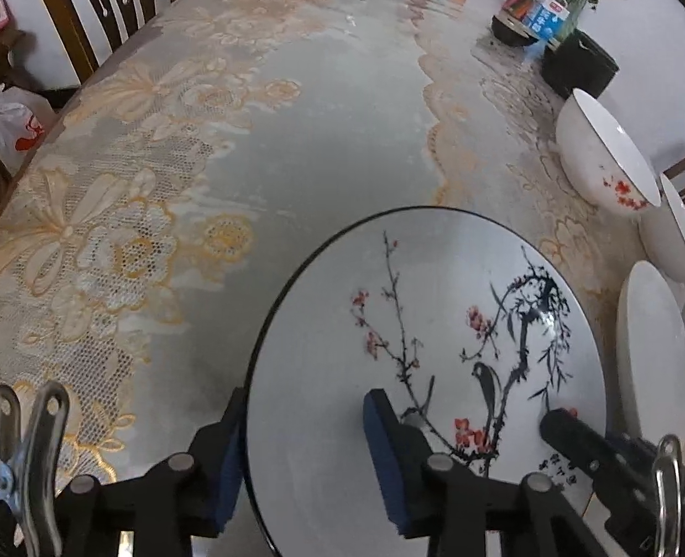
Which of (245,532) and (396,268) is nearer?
(245,532)

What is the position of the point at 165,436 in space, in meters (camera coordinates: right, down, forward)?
(-0.069, 0.061, 0.109)

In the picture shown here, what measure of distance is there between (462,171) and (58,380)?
253 millimetres

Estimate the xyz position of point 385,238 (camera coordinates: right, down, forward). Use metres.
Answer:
(0.018, -0.017, 0.143)

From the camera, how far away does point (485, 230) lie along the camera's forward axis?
0.16 metres

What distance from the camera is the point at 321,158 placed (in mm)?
180

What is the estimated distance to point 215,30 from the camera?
220 mm

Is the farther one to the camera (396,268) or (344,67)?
(344,67)

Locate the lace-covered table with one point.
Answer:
[111,243]

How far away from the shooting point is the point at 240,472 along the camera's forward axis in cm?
8.4

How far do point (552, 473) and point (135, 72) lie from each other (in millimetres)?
366

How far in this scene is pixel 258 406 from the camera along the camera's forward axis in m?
0.10

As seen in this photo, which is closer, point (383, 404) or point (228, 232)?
point (383, 404)

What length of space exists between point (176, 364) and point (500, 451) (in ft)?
0.50

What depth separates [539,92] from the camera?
12.83 inches

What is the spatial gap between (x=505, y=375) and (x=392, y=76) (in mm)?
229

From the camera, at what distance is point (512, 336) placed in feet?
0.51

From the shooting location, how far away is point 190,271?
138mm
